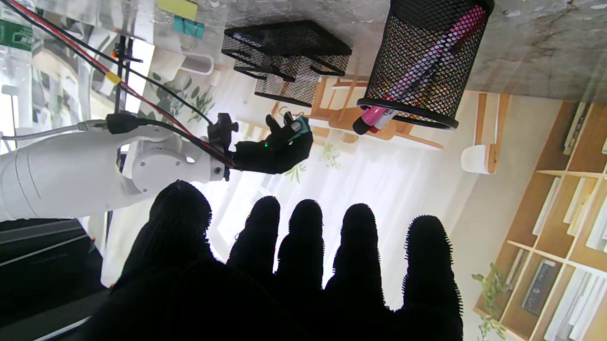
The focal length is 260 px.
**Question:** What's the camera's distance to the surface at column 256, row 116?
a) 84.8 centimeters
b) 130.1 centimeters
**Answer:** a

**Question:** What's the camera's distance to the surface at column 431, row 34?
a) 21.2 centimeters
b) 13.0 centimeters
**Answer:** a

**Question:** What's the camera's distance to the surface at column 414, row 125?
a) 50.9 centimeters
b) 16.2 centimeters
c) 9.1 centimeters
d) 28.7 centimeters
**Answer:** a

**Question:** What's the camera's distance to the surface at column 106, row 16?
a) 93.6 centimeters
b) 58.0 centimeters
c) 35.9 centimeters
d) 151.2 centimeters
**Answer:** b

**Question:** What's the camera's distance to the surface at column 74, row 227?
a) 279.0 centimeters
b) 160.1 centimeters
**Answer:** a

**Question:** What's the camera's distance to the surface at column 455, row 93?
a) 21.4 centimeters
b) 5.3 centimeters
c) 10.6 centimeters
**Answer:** a

